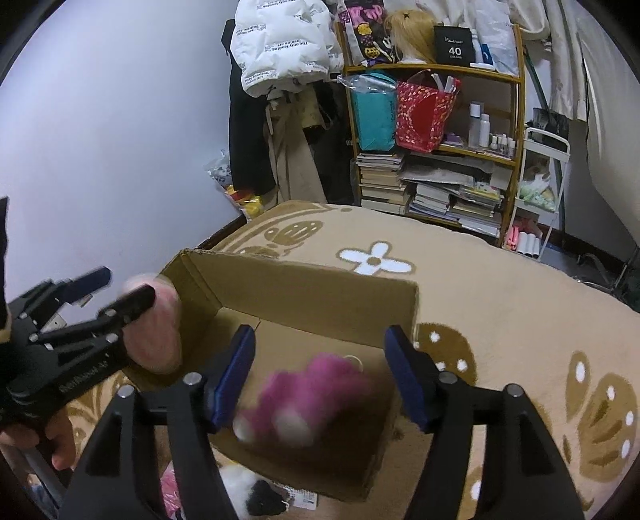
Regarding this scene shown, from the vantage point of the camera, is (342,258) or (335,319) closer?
(335,319)

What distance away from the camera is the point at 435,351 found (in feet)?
0.758

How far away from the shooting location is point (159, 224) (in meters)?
0.961

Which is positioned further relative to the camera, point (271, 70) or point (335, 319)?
point (271, 70)

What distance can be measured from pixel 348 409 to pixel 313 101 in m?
1.069

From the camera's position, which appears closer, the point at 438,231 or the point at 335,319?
the point at 335,319

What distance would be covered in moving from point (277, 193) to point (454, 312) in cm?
98.8

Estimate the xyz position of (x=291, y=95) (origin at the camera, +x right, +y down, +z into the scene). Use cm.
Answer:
(-11.5, -68.7, 82.1)

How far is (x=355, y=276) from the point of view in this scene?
0.589 feet

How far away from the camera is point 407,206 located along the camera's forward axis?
3.324ft

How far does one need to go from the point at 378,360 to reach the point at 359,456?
10.1cm

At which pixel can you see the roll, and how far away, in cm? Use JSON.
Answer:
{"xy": [154, 332], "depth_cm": 16.3}

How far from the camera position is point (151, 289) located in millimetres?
156

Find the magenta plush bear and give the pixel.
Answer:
(308, 395)

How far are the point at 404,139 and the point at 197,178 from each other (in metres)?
0.933

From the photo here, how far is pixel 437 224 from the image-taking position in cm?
99.0

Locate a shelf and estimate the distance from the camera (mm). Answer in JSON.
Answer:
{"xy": [477, 154], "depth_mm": 705}

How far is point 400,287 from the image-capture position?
16.9 centimetres

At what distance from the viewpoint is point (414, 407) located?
69mm

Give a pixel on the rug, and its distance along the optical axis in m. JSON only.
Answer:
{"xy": [499, 288], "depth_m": 0.277}

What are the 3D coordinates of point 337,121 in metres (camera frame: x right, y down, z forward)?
(0.077, -0.668, 1.008)
